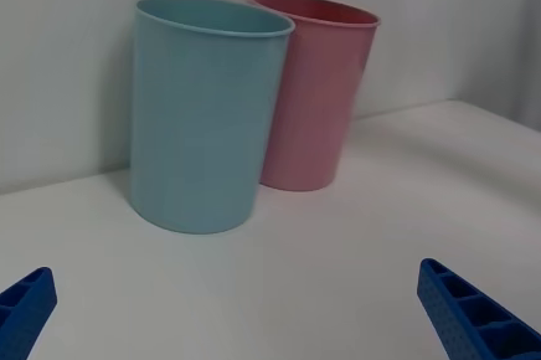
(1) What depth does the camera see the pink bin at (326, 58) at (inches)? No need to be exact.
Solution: ~20 in
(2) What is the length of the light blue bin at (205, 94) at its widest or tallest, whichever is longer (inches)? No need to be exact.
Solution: ~10 in
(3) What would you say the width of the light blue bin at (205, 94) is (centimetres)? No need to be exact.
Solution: ~13 cm
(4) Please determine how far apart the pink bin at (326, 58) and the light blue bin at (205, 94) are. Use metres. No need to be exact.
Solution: ~0.16 m
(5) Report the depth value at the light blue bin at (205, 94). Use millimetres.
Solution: ~426 mm
